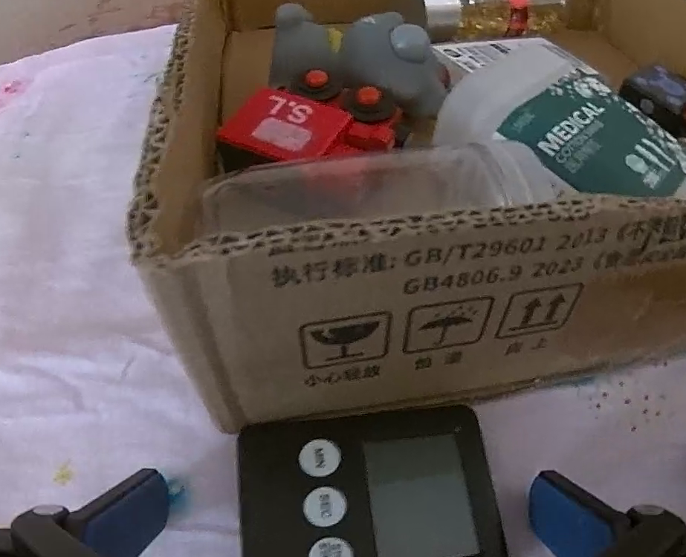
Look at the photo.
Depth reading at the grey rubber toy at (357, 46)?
About 7.8 inches.
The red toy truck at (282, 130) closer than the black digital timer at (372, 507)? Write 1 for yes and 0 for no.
0
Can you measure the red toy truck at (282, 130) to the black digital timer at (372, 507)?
About 4.5 inches.
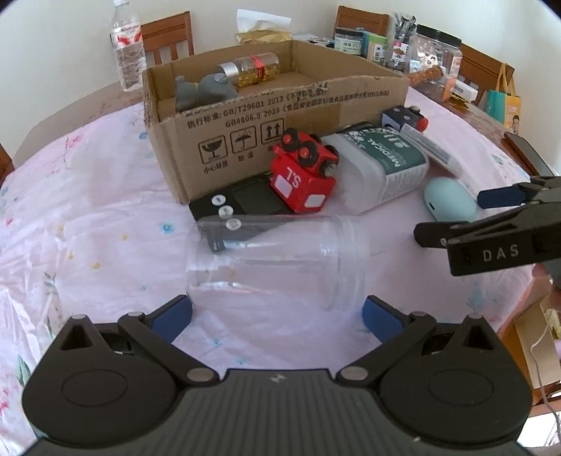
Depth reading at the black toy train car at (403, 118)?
About 8.3 inches.
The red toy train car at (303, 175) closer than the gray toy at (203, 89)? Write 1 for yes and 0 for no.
1
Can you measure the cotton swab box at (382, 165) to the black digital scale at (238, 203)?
About 4.2 inches.
